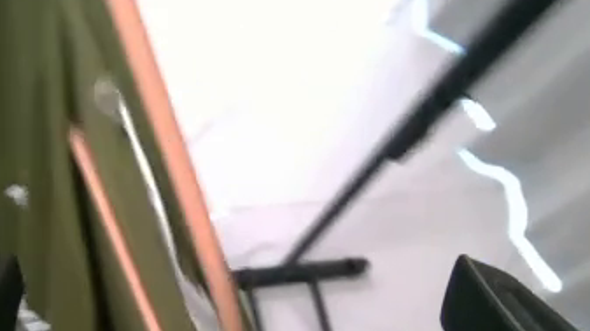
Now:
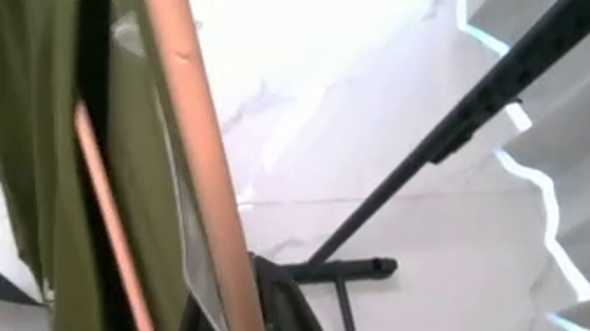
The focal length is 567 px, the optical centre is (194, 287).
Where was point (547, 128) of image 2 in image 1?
[507, 127]
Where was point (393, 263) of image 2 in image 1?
[365, 262]
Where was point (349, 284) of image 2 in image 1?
[323, 284]
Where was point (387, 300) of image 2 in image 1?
[363, 299]
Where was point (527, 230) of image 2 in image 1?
[493, 226]
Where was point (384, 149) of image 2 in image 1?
[352, 152]
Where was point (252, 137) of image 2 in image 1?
[223, 144]
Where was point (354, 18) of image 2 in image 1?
[317, 26]
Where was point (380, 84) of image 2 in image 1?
[345, 90]
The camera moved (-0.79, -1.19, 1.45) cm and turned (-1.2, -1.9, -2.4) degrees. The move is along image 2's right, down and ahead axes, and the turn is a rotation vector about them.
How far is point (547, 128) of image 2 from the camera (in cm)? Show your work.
Match in image 1: (507, 127)
Lens distortion: small
Corrected for the turn = (507, 127) rotated by (1.2, 1.9, 2.4) degrees = (541, 125)
Disparity in x = 541 − 547 = -6 px, too small to triangulate
Estimated depth ≈ 124.9 cm
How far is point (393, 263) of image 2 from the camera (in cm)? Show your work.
Match in image 1: (365, 262)
Lens distortion: small
Corrected for the turn = (365, 262) rotated by (1.2, 1.9, 2.4) degrees = (387, 257)
Disparity in x = 387 − 393 = -6 px, too small to triangulate
Estimated depth ≈ 117.2 cm
